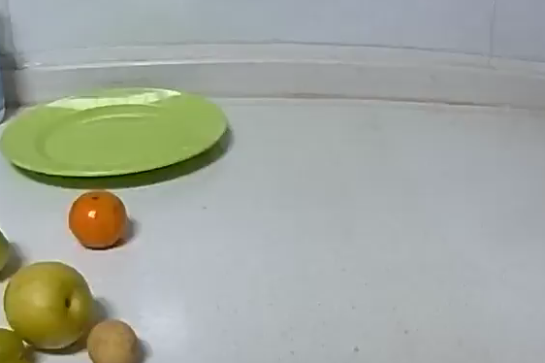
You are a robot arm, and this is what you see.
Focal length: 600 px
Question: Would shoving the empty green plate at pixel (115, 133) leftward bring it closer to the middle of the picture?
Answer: no

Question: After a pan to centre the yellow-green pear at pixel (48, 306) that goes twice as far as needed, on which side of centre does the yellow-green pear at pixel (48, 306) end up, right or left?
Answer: right

